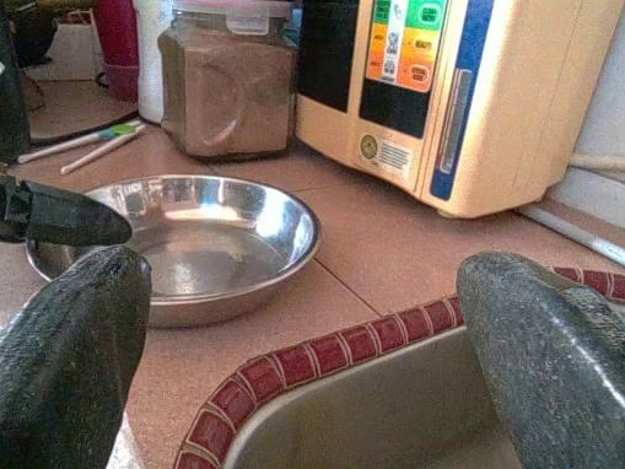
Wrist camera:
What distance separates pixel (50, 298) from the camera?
7.0 cm.
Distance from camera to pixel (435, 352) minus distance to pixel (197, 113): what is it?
-15.9 cm.
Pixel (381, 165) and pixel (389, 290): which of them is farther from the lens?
Pixel (381, 165).
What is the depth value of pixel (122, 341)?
8.1 cm.
